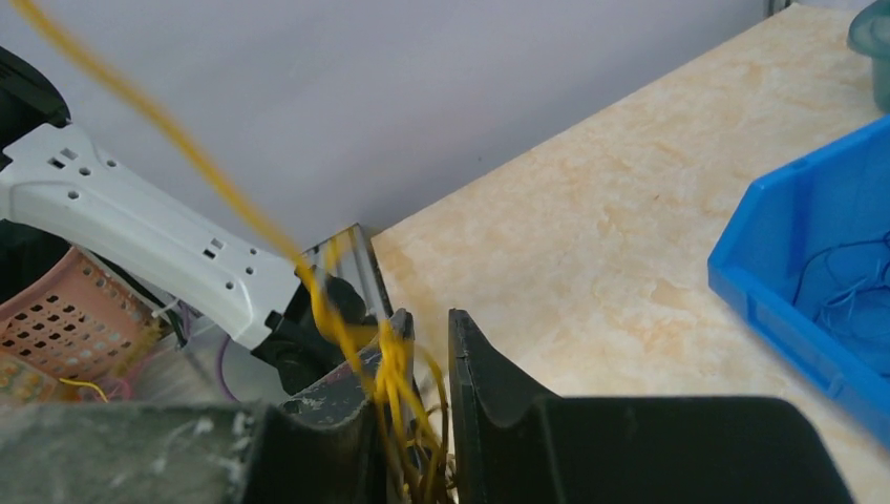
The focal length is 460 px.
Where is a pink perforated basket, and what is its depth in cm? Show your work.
Location: (72, 319)
Opposite edges: (34, 283), (106, 372)
Span in the image = √((106 - 34)² + (372 - 283)²) = 114 px
Actual span ≈ 15.9 cm
Distance = focal length × actual span / span in the image = 460 × 15.9 / 114 = 64.2 cm
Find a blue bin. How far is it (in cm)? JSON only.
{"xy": [799, 261], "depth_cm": 35.1}
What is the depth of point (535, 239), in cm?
51.9
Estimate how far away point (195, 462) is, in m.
0.030
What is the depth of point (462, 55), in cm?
60.8
